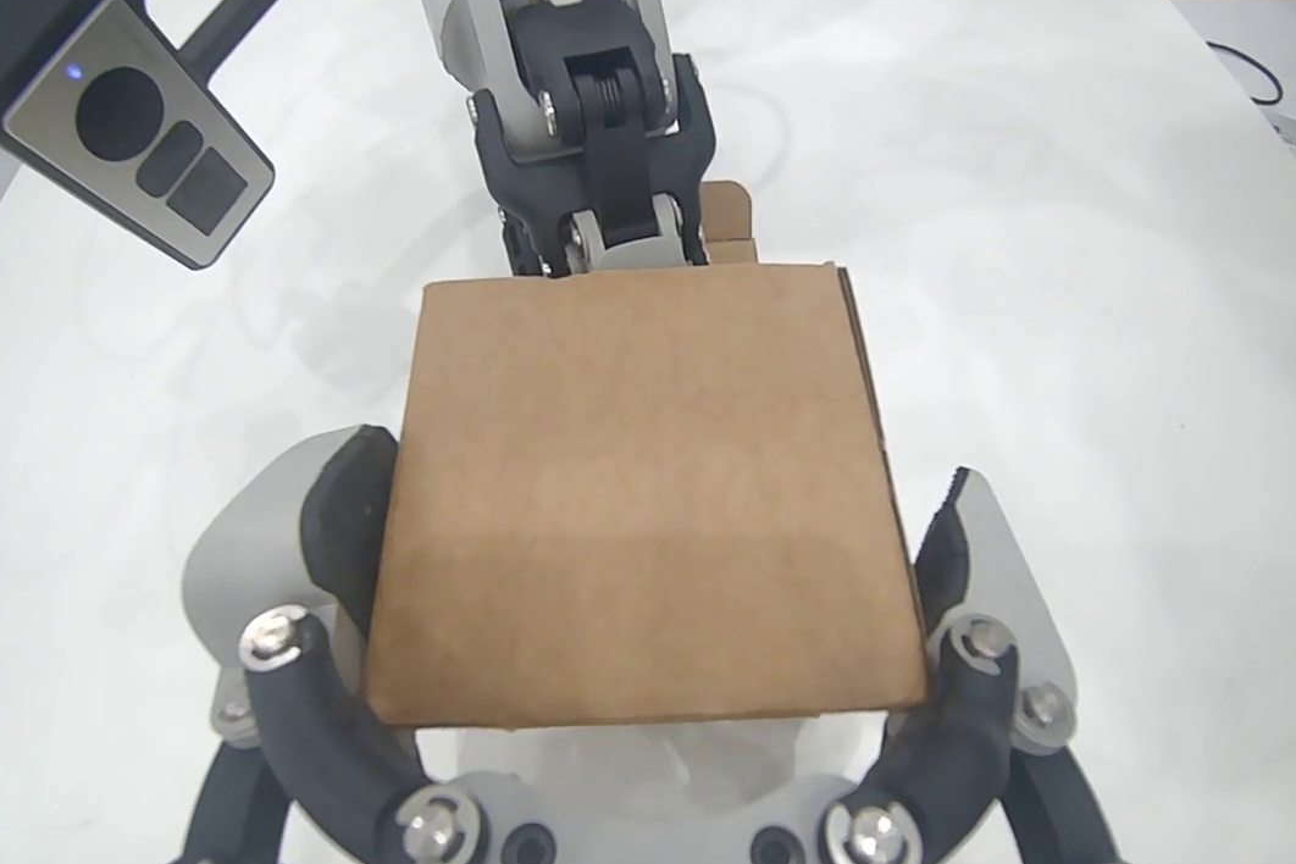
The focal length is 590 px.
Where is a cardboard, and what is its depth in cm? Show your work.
Location: (641, 507)
Endpoints: (391, 506), (890, 484)
Size in the image = √((890 − 391)² + (506 − 484)²) = 499 px
Actual size ≈ 8.1 cm
Depth = focal length × actual size ÷ size in the image = 590 × 8.1 ÷ 499 = 9.6 cm
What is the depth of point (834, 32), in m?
0.275
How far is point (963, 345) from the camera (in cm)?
19.7
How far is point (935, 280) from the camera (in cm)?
21.0
